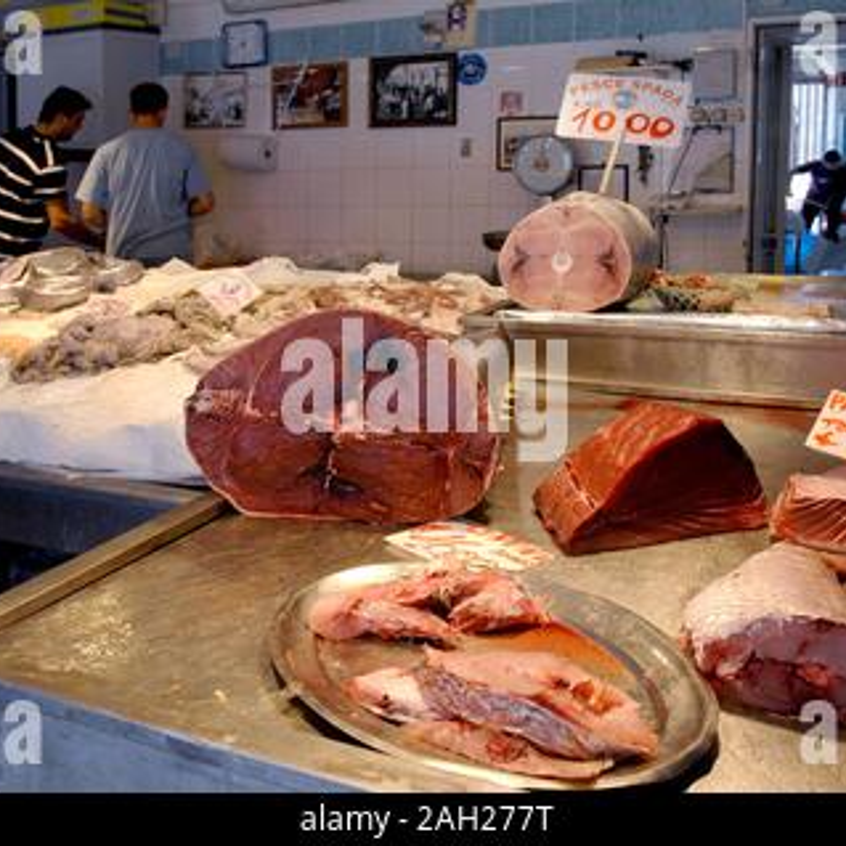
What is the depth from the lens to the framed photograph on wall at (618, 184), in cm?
657.4
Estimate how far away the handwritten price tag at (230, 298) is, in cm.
356.9
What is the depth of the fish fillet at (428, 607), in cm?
148.8
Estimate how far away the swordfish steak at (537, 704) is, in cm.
121.1
